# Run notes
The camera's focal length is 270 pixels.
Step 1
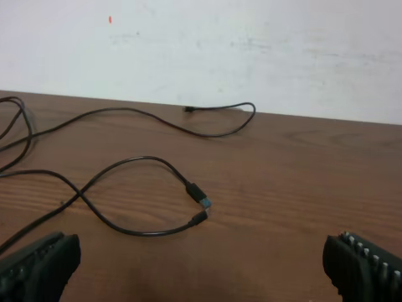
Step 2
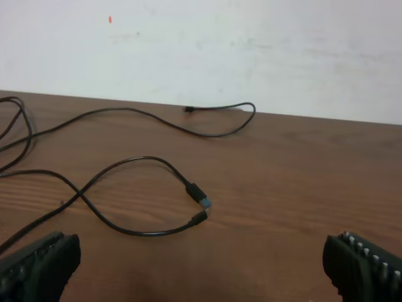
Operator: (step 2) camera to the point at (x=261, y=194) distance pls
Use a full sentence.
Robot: The camera sees the point at (x=261, y=194) at a depth of 375 mm.
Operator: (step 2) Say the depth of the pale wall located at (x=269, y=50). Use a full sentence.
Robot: The image puts the pale wall located at (x=269, y=50) at a depth of 544 mm.
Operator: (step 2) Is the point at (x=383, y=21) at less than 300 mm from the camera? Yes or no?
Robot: No.
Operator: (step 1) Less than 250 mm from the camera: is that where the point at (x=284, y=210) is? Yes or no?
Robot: No.
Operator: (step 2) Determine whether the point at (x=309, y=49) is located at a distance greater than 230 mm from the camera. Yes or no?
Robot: Yes.
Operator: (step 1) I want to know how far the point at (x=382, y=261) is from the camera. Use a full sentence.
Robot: Seen from the camera, the point at (x=382, y=261) lies at a depth of 68 mm.
